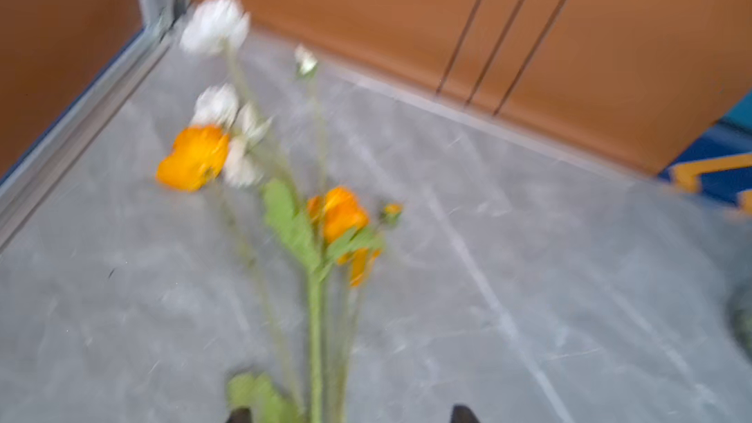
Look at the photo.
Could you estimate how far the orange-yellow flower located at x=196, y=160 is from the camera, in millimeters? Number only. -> 378
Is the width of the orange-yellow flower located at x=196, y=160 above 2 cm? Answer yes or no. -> Yes
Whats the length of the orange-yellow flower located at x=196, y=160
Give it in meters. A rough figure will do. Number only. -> 0.06
